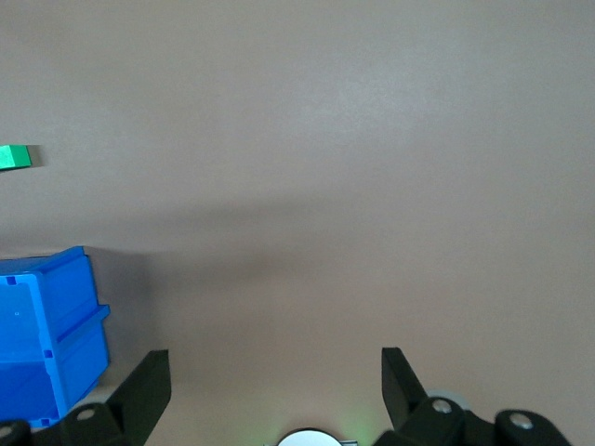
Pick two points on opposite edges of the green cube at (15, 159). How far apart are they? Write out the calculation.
Real size ≈ 3.8 cm
Endpoints: (15, 145), (15, 168)
Apparent size = 168 - 145 = 23 px
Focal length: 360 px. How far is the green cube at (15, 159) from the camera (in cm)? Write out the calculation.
Distance from the camera = focal length × real size / apparent size = 360 × 3.8 / 23 = 59.5 cm
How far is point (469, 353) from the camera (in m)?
0.66
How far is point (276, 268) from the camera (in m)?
0.64
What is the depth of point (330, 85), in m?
0.57
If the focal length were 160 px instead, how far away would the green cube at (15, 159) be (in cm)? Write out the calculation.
Distance from the camera = focal length × real size / apparent size = 160 × 3.8 / 23 = 26.4 cm
